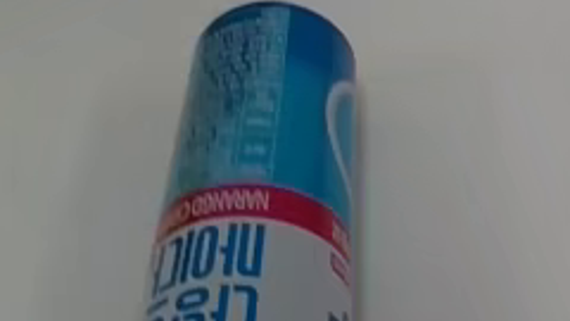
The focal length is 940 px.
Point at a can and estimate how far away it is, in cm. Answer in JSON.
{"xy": [248, 241], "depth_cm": 22.3}
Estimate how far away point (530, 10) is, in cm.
35.9
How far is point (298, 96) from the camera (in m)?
0.264
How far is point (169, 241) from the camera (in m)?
0.230
